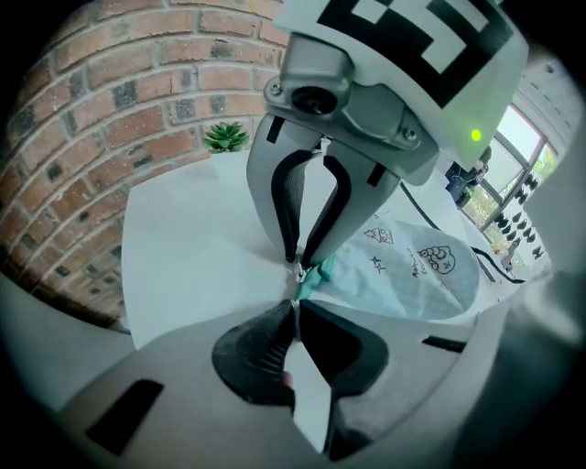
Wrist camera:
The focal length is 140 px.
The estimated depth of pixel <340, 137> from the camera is 7.8 centimeters.
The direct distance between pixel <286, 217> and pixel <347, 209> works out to 5.0 centimeters.
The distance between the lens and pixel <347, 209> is 10.3 centimeters.
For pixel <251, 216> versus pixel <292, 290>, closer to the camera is pixel <292, 290>.
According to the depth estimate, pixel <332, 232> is 11.3 centimeters from the camera.
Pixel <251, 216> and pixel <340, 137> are 12.8 centimeters apart.
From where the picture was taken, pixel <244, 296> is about 10.7 centimeters away.
